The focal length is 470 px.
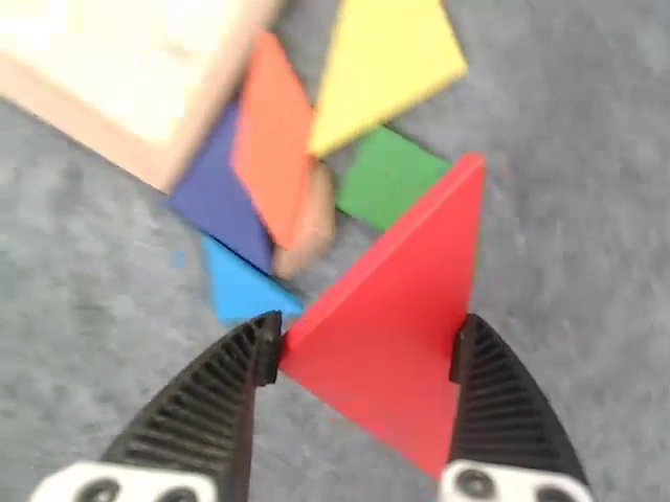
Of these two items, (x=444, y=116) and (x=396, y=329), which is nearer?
(x=396, y=329)

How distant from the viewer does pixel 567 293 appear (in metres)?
0.211

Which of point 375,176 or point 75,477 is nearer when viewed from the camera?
point 75,477

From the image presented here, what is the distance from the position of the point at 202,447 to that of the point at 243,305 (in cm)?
10.5

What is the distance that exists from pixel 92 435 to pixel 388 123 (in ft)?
0.567

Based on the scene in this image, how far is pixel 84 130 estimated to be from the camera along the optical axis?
0.548 feet

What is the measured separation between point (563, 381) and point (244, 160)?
173 millimetres

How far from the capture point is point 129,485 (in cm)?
7.3

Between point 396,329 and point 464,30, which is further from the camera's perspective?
point 464,30

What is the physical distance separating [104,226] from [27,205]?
0.089 feet

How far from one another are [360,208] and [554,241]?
0.088 m

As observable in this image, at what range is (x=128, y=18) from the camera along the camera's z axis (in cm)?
16.8

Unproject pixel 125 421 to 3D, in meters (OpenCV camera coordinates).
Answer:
(-0.083, 0.072, 0.194)

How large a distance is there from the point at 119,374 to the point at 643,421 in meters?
0.241

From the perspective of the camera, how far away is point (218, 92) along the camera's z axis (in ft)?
0.564

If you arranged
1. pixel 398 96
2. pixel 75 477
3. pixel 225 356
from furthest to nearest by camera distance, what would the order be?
pixel 398 96, pixel 225 356, pixel 75 477

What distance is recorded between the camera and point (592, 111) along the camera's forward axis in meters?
0.198

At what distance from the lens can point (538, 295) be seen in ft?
0.688

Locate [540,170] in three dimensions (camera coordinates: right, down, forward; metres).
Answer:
(0.088, -0.031, 0.200)

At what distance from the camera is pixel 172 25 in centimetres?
16.9

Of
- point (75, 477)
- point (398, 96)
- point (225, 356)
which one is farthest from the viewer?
point (398, 96)

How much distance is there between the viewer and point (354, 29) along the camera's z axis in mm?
171

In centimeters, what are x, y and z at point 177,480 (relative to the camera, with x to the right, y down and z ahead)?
(-2.4, 3.6, 7.4)
